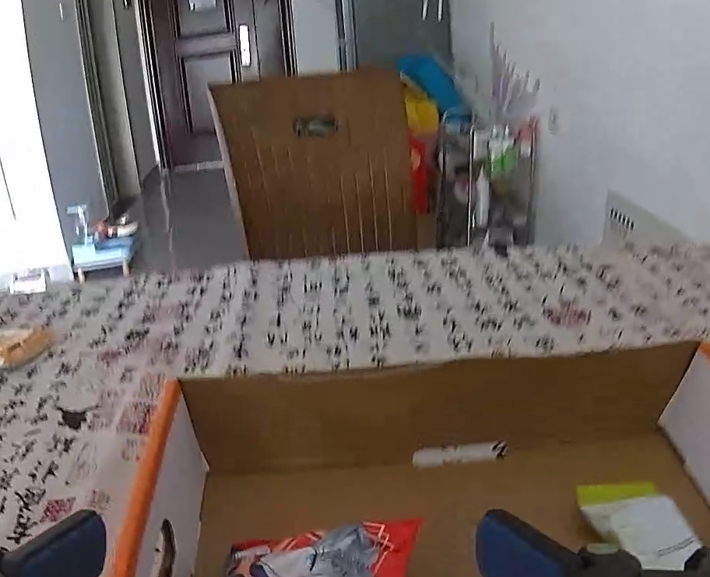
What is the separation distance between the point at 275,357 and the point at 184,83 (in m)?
4.398

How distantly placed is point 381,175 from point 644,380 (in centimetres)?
89.9

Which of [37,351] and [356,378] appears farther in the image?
[37,351]

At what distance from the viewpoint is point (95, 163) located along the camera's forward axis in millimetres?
3071

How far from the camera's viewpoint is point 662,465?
0.320 metres

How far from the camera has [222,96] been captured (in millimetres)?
1045

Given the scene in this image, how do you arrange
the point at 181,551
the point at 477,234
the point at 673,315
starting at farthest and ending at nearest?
the point at 477,234 > the point at 673,315 > the point at 181,551

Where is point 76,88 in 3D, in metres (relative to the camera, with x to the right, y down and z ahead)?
(-1.461, -1.138, 2.783)

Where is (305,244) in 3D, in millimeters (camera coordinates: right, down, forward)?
(-98, -89, 1164)

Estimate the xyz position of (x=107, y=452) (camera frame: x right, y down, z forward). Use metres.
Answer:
(-0.162, 0.104, 0.345)

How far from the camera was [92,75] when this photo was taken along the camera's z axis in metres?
3.123

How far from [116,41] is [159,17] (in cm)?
80.2

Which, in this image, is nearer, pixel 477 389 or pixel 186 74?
pixel 477 389

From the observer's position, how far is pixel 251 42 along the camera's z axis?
4289 mm

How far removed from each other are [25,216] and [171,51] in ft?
7.739

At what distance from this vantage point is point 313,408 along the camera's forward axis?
0.316m

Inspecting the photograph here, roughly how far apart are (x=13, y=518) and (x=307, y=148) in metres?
0.931

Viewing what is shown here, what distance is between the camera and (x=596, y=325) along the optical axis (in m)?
0.492

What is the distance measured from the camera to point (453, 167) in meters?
2.180

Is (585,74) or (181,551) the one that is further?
(585,74)

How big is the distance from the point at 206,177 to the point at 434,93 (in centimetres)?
218.3

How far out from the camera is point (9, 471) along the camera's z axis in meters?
0.326

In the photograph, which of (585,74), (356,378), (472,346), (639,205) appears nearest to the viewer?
(356,378)
